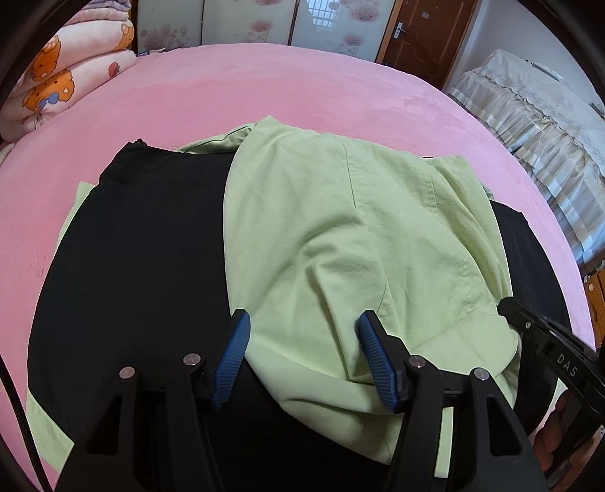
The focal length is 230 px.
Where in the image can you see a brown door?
(420, 34)

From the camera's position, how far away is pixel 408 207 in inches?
6.00

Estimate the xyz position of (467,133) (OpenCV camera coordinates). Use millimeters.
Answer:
(444, -331, 437)

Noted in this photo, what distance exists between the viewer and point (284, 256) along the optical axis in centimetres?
11.9

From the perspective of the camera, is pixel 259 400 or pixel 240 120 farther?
pixel 240 120

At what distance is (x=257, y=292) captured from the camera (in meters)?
0.113

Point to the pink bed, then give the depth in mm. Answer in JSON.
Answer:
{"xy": [340, 83], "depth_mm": 432}

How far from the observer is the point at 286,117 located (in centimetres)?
26.7

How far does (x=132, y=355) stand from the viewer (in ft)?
0.281

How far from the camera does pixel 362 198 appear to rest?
5.49 inches

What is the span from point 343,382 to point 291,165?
0.130m

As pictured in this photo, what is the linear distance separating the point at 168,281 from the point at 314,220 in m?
0.087

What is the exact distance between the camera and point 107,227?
0.387 ft

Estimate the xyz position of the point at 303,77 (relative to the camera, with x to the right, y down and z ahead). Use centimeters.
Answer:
(0.5, -41.7, 42.1)

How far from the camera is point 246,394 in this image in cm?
9.0

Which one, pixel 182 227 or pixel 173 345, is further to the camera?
pixel 182 227

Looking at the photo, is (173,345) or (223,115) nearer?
(173,345)

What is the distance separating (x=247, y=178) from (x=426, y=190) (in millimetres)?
143

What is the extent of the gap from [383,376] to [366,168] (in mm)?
138
